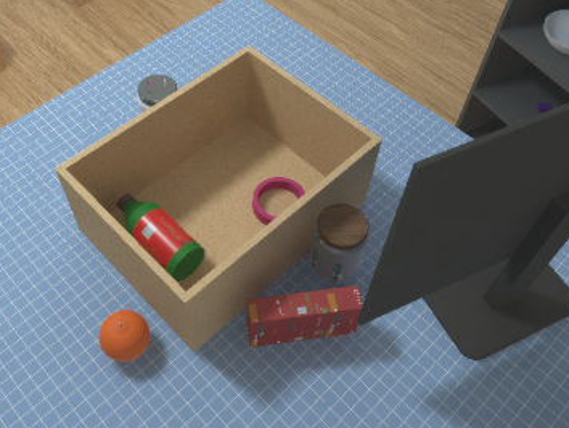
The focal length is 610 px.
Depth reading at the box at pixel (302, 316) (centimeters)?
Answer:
About 86.4cm.
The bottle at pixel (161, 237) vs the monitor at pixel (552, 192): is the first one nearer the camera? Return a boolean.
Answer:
False
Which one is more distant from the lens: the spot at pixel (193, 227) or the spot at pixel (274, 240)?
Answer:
The spot at pixel (193, 227).
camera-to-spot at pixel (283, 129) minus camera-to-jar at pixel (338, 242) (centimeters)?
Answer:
About 21.1cm.
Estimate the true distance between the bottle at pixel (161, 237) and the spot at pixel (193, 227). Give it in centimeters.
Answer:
About 10.0cm.
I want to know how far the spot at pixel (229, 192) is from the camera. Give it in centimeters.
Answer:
About 108.0cm.
